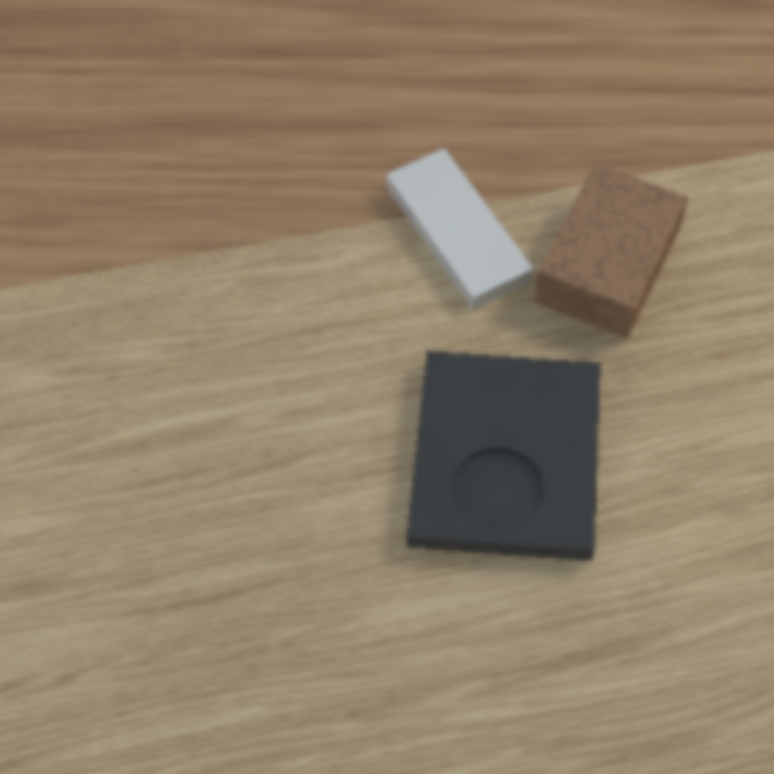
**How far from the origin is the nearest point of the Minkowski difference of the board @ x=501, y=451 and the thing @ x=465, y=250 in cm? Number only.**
3

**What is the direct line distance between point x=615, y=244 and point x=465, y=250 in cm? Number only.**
7

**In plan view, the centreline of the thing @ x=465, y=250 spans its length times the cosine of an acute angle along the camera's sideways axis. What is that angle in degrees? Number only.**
61

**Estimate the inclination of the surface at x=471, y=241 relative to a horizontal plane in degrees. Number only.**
0

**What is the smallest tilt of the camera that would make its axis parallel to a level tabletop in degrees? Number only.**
60

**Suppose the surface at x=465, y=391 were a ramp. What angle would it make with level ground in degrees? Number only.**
0

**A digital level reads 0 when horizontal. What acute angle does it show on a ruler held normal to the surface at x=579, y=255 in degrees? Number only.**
90

